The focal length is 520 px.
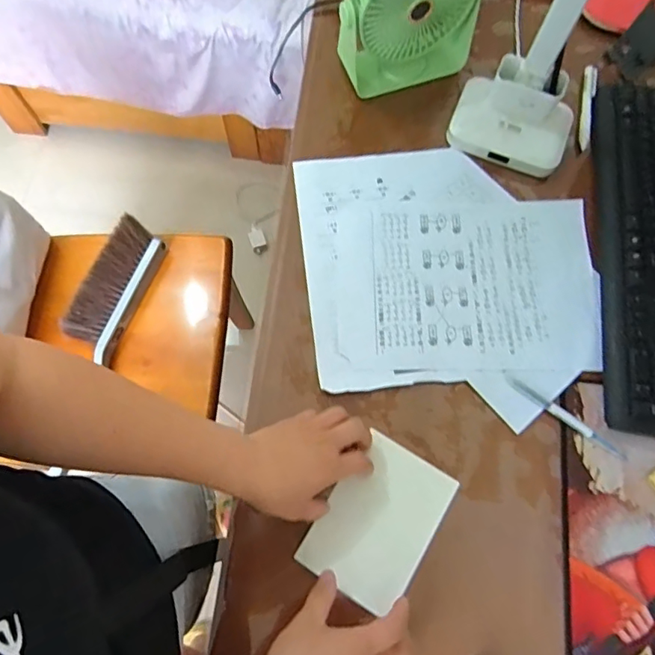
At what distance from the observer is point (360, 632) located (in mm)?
418

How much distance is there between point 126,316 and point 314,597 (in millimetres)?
619

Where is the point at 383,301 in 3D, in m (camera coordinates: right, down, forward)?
(0.063, -0.029, 0.582)

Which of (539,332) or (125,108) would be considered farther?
(125,108)

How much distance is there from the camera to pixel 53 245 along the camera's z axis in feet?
3.144

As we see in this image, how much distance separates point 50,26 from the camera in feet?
3.694

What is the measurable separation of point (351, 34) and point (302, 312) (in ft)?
1.095

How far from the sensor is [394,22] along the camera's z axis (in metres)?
0.627

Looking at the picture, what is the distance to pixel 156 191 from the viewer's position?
1630mm

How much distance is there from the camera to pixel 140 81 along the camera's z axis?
4.108ft

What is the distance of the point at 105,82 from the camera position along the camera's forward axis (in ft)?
4.176

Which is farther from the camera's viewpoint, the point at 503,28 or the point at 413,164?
the point at 503,28

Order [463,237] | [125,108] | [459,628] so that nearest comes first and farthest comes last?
[459,628] < [463,237] < [125,108]

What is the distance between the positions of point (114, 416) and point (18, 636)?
0.536 feet

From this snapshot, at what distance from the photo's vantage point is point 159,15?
111.0cm

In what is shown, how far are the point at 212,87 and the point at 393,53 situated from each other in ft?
2.442

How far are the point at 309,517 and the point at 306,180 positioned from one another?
38.5 centimetres

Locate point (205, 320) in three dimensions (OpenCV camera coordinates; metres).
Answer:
(-0.219, -0.013, 0.927)

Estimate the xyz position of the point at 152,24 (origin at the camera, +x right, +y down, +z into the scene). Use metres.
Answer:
(-0.380, -0.657, 1.122)

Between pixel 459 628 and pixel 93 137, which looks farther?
pixel 93 137

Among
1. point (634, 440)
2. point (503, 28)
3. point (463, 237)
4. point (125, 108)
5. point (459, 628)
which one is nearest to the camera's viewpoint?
point (459, 628)

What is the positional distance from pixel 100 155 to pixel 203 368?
1.017 m

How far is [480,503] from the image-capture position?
0.514 meters
